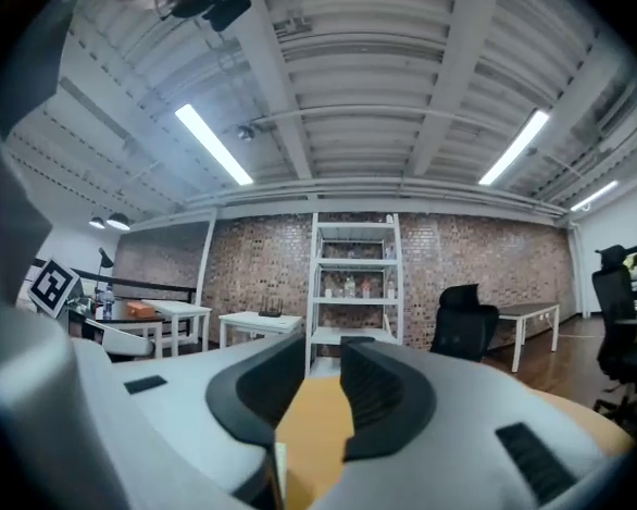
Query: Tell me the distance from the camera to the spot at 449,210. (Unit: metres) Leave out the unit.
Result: 2.23
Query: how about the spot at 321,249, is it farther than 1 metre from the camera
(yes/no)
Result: yes
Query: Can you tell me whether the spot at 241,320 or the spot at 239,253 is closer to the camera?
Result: spot at 241,320
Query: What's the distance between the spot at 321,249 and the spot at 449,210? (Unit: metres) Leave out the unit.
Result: 2.23
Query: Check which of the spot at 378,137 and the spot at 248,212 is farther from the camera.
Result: spot at 248,212
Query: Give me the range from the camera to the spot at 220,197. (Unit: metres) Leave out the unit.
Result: 2.65
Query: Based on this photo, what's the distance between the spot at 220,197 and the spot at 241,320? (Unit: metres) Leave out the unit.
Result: 2.25
